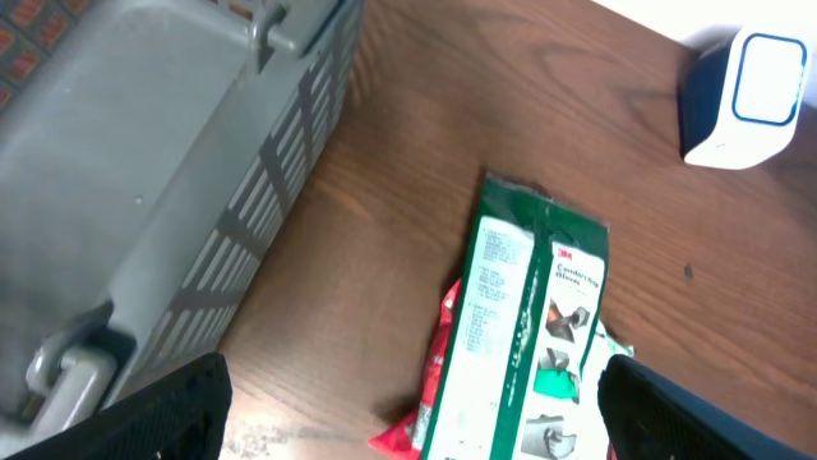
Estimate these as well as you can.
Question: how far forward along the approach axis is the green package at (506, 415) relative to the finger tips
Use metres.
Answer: 0.161 m

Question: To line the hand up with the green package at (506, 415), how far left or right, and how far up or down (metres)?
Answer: Right: 0.077 m; down: 0.207 m

